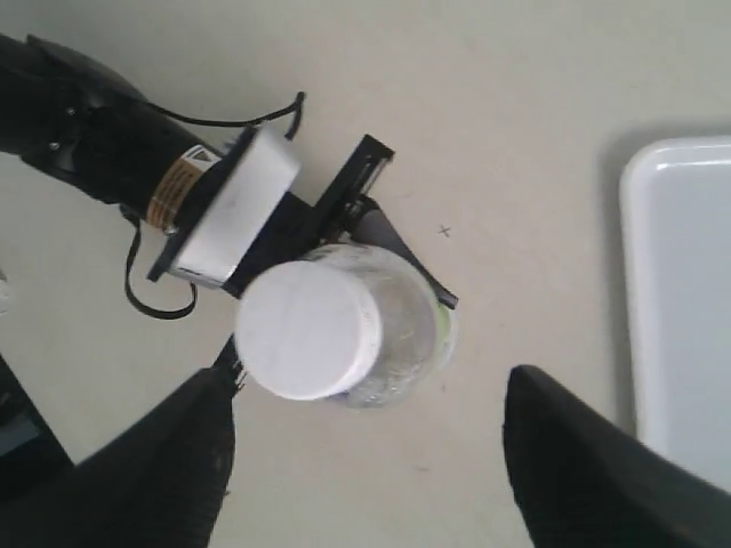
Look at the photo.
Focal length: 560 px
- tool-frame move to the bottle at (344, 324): 1 cm to the left / 0 cm up / 4 cm forward
